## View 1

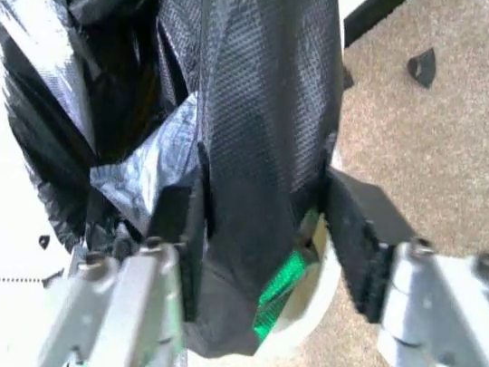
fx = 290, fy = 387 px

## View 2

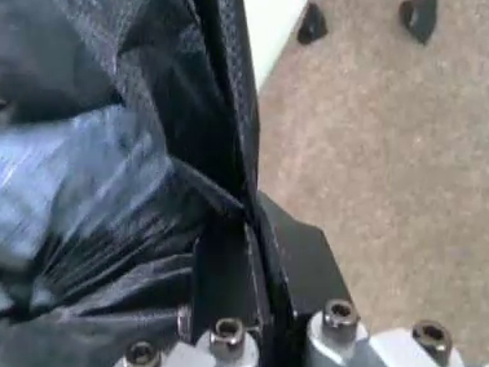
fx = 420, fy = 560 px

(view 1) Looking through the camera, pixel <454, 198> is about 44.0cm away.
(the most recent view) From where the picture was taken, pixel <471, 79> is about 47.6cm away.
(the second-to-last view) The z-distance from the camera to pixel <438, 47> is 48.2cm.
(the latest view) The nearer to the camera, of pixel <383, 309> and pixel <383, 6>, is pixel <383, 309>.
